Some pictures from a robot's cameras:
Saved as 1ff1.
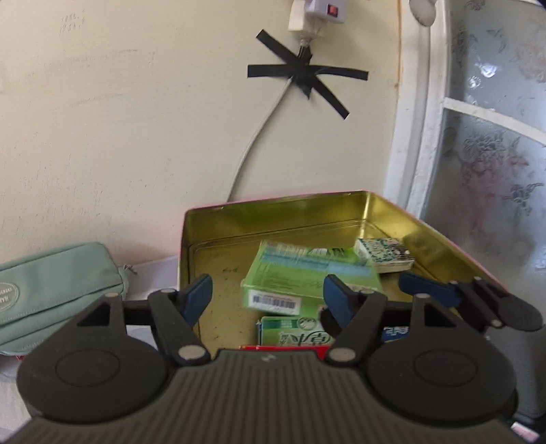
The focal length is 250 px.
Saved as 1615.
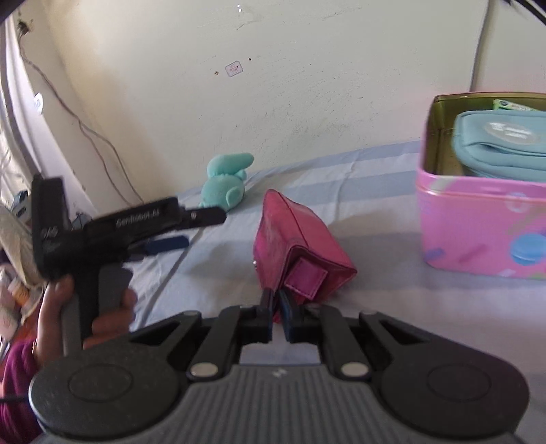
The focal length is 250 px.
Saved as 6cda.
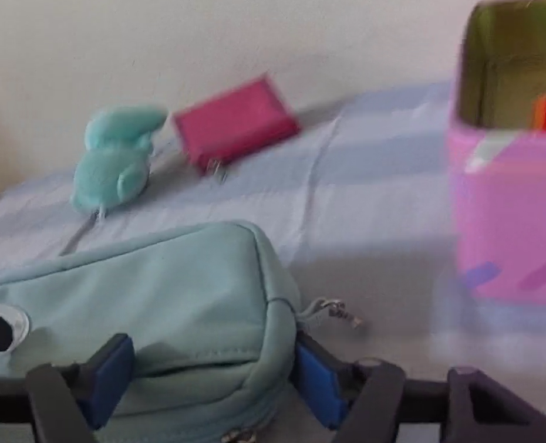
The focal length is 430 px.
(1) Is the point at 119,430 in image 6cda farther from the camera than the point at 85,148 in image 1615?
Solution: No
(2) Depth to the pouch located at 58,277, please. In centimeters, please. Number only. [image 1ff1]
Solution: 20.3
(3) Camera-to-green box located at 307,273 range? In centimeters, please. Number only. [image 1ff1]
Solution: 23.0
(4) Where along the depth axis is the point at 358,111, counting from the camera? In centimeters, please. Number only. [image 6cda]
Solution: 32.4
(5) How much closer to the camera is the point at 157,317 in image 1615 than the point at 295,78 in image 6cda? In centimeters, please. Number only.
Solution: 20.5
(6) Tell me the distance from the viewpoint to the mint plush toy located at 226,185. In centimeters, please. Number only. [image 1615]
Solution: 36.6
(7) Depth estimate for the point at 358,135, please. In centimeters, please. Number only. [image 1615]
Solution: 39.9
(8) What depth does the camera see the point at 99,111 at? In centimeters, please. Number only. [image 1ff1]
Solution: 23.2
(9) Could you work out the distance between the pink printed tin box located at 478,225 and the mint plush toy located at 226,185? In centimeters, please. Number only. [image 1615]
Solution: 32.7
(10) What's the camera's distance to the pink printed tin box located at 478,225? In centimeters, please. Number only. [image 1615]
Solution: 11.0
